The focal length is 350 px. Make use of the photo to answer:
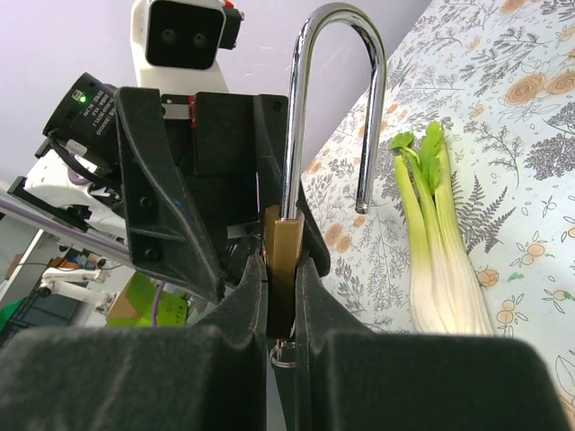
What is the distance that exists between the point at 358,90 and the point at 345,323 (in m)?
0.767

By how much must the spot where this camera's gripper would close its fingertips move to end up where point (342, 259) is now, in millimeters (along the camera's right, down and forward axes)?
(79, 37, 350)

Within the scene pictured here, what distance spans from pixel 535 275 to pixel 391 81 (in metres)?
0.475

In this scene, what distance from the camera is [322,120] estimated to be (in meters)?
0.783

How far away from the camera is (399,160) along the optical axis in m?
0.464

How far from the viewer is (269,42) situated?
2.291ft

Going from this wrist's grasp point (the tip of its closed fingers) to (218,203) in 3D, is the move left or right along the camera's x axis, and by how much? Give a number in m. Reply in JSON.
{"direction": "left", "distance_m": 0.042}

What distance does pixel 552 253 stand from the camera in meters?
0.275

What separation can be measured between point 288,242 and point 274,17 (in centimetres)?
68.6

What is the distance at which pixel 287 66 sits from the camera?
72.3 centimetres

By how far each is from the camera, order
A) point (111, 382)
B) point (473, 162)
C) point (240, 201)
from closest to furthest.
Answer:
point (111, 382), point (240, 201), point (473, 162)

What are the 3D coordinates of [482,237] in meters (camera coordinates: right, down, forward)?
(0.185, 0.017, 0.334)

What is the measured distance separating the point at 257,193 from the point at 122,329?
0.668ft

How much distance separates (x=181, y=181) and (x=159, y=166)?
13 mm

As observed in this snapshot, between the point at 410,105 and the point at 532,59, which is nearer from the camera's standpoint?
the point at 532,59

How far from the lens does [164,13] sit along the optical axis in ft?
0.612

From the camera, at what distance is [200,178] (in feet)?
0.698

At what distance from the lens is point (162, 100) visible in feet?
0.655

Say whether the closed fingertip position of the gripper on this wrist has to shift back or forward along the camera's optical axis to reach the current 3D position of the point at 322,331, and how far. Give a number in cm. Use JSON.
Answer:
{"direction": "back", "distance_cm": 7.5}

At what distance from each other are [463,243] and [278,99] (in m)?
0.229

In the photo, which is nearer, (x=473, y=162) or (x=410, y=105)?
(x=473, y=162)

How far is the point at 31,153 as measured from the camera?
2.268 ft

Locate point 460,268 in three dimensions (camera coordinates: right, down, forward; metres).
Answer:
(0.150, 0.042, 0.305)

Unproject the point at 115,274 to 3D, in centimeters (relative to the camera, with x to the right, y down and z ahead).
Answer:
(-67.5, 21.5, 137.4)

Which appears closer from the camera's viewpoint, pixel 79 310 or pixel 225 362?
pixel 225 362

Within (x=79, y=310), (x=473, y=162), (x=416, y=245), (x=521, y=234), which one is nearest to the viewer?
(x=521, y=234)

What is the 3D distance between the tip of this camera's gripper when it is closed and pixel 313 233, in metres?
0.036
